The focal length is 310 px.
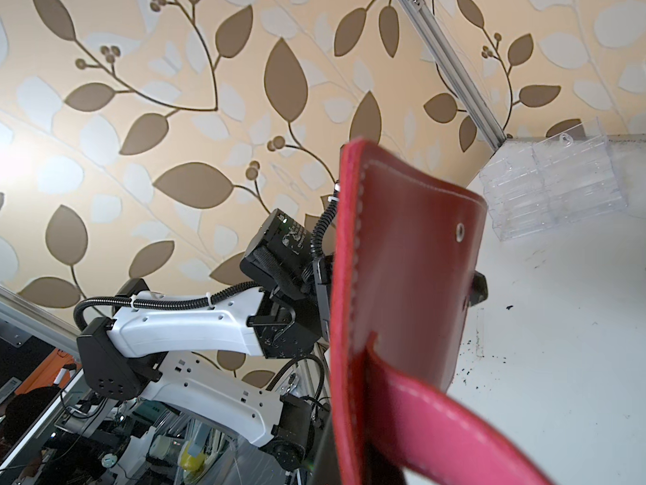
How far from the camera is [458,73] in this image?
0.765 meters

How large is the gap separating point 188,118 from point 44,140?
272mm

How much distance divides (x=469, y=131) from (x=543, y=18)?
35.0 centimetres

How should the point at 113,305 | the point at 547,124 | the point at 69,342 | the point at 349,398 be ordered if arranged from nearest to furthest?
the point at 349,398 → the point at 113,305 → the point at 547,124 → the point at 69,342

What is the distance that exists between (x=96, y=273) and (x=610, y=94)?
1.090 m

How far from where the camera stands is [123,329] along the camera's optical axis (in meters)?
0.402

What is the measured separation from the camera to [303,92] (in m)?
0.742

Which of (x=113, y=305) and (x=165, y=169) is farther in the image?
(x=165, y=169)

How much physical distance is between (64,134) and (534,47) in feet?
3.092

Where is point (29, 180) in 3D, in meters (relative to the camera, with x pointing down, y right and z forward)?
(-0.117, -0.590, 0.690)

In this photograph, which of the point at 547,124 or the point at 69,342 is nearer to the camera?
the point at 547,124

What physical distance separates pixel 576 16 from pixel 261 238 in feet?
1.934

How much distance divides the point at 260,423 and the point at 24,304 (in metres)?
0.614

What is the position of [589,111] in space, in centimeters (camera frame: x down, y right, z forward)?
(-23.5, 51.5, 55.5)

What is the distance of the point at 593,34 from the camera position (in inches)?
17.95

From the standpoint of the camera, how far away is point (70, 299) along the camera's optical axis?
2.511 ft

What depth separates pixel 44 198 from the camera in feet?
2.308

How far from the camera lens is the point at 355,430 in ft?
0.215

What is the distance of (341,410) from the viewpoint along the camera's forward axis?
0.211 feet

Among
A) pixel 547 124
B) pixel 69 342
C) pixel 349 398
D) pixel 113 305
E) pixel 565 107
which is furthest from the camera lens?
pixel 69 342

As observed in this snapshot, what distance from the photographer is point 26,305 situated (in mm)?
748

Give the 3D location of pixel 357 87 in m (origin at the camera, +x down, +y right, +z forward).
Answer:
(-0.356, 0.090, 0.763)

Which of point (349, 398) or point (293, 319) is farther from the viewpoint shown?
point (293, 319)
